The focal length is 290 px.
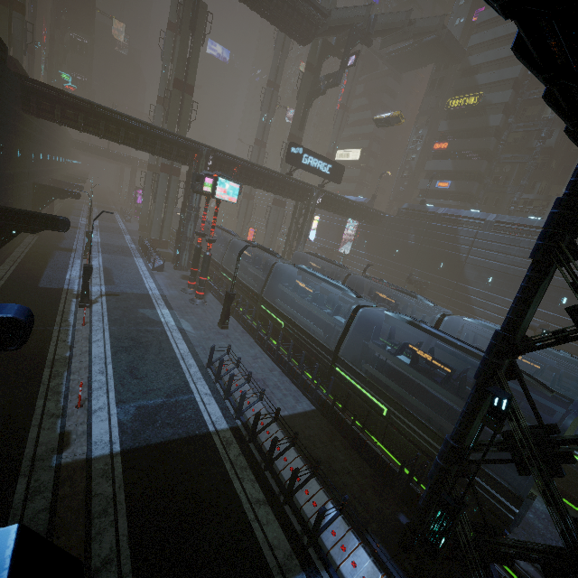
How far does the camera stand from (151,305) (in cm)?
1939

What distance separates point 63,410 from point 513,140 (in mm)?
55781

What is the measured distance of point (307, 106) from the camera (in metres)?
39.8

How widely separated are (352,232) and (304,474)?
42.2 meters

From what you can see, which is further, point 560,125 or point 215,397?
point 560,125

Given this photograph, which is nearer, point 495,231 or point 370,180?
point 495,231

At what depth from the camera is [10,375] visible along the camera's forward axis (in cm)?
1041

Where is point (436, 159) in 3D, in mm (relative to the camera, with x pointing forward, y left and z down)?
(46656, -23838, -20922)

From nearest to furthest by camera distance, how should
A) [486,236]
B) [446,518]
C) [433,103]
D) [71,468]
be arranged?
[446,518] < [71,468] < [486,236] < [433,103]

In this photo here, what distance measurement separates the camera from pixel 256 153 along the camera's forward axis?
49.8m

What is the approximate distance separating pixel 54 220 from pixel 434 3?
80.4m

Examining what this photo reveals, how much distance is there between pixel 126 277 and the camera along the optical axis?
23.4 metres

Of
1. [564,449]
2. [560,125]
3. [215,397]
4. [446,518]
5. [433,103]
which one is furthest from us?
[433,103]

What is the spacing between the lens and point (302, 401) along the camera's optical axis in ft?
44.3

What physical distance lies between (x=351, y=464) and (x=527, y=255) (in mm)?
28905

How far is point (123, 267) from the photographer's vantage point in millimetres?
25594

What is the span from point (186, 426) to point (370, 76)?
75.9 metres

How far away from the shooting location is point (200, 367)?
14.0 m

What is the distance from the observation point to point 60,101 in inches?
802

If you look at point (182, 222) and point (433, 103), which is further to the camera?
point (433, 103)

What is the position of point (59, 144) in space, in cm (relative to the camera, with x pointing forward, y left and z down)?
(4369, 3475, -2178)

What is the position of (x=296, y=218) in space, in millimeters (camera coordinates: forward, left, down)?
(36781, -977, -9023)

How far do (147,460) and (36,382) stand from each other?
17.9 ft
